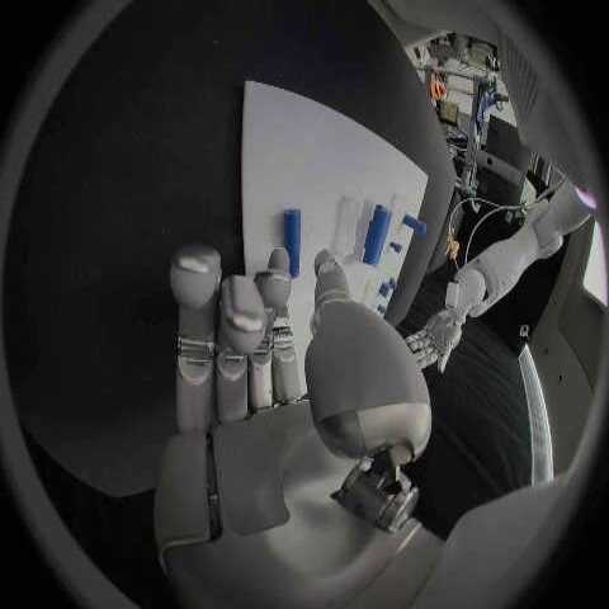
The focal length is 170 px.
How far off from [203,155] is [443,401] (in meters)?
1.539

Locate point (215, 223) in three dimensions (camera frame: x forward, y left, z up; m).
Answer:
(0.111, 0.062, 0.047)

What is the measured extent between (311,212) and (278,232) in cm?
3.7

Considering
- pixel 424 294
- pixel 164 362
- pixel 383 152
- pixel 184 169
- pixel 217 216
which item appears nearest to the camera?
pixel 184 169

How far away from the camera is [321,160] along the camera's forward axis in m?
0.131

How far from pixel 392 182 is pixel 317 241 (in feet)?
0.482

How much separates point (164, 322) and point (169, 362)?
38 millimetres

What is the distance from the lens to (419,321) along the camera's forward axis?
1618 mm

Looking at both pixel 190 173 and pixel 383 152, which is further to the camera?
pixel 383 152

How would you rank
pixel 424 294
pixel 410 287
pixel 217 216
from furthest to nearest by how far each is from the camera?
pixel 424 294 > pixel 410 287 > pixel 217 216

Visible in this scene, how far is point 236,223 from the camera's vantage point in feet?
0.398

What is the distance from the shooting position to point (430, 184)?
0.963 feet

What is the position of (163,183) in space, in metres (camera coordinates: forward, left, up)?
(0.077, 0.087, 0.061)

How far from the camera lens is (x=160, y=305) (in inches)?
4.34

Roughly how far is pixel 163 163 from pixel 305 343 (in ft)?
0.750

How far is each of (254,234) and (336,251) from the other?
0.107 metres

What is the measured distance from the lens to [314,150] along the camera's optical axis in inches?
4.83

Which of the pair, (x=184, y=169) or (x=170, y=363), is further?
(x=170, y=363)

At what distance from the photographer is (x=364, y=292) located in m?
0.297

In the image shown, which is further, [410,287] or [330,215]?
[410,287]

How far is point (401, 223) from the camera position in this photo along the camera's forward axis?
0.880 ft

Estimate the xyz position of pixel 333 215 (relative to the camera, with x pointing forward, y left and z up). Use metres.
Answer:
(0.168, -0.035, 0.074)

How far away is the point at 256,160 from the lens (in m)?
0.103
